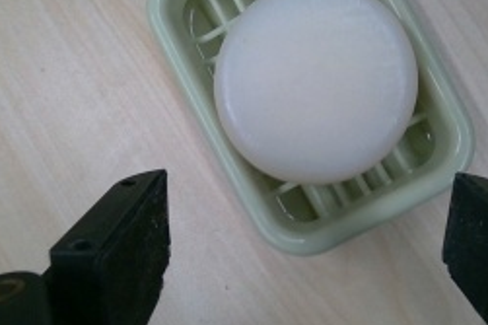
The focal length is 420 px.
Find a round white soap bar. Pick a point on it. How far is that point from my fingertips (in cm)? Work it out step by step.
Where the fingertips would meet: pixel (299, 189), depth: about 11.2 cm
Round white soap bar: pixel (317, 80), depth: about 12.9 cm
Ahead = object depth - fingertip depth = 12.9 - 11.2 = 1.7 cm
Right of the fingertips: about 0.7 cm
Down from the fingertips: about -3.2 cm
Straight-line distance = sqrt(ahead^2 + right^2 + down^2) = sqrt(1.7^2 + 0.7^2 + (-3.2)^2) = 3.7 cm
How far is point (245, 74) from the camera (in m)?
0.13
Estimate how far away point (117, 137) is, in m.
0.19
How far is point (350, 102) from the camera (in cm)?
12.8
